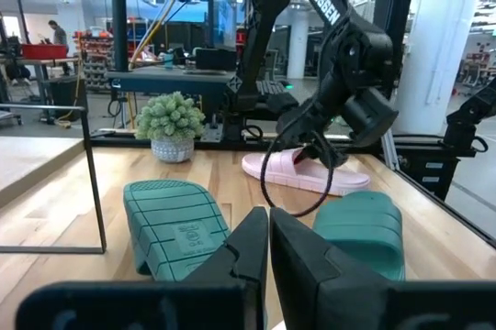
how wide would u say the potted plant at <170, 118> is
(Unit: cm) 11.9 centimeters
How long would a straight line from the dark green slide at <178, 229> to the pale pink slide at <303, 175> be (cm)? 31.4 centimeters
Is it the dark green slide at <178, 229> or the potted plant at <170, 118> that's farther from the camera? the potted plant
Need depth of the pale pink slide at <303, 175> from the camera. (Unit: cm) 55.9 centimeters
